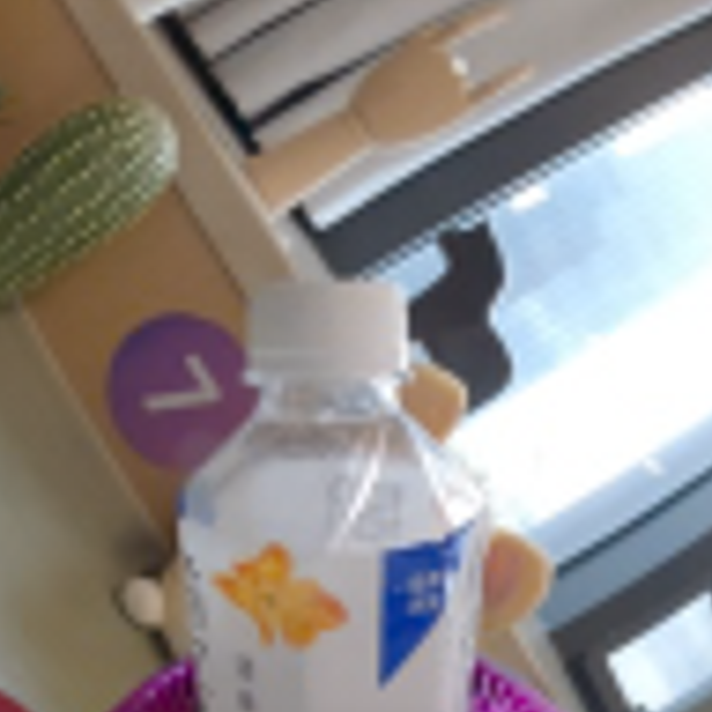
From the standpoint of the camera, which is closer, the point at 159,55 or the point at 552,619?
the point at 159,55

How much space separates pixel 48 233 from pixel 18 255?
0.028 m

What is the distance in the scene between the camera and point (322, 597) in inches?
3.36

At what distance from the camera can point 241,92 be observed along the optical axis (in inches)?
28.00

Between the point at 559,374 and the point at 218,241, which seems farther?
the point at 559,374

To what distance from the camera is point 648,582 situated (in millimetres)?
1020

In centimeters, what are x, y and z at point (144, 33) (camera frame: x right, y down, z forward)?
(-16.0, -25.4, 44.2)

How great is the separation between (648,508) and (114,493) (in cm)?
107.3

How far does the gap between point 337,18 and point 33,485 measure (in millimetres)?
616

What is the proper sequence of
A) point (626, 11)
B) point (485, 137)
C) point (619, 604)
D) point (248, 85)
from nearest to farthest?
point (248, 85), point (626, 11), point (485, 137), point (619, 604)

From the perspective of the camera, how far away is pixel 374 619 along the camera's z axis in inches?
3.42

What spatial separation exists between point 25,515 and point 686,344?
1.144m

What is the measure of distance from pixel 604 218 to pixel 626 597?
671 mm

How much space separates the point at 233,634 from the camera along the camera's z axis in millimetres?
89

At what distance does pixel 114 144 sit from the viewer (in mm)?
365

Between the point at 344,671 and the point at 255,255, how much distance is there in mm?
393

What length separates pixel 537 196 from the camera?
3.536 feet

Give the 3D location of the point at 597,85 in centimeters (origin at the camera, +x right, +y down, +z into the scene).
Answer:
(38.3, -42.9, 91.2)

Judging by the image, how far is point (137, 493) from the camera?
0.474 meters

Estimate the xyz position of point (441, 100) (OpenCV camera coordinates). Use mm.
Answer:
(76, -224, 535)

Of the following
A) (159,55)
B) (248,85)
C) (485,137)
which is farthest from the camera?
(485,137)

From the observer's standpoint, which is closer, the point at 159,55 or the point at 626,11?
the point at 159,55

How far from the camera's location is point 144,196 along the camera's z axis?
1.294 ft
